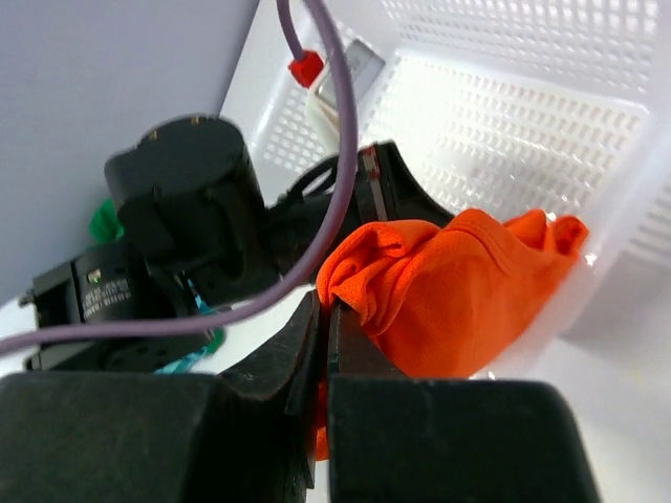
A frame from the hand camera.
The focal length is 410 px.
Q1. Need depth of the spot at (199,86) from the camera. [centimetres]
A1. The camera sees the spot at (199,86) at a depth of 68.5 centimetres.

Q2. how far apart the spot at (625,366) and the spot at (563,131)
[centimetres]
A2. As the crow flies, the spot at (625,366) to the spot at (563,131) is 18.3 centimetres.

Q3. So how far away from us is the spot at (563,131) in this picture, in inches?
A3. The spot at (563,131) is at a depth of 13.0 inches.

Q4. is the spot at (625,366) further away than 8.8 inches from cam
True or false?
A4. True

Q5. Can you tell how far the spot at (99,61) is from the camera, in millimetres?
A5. The spot at (99,61) has a depth from the camera of 574 millimetres.

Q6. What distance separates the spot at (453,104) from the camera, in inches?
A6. Along the camera's viewing axis, the spot at (453,104) is 15.6 inches out.

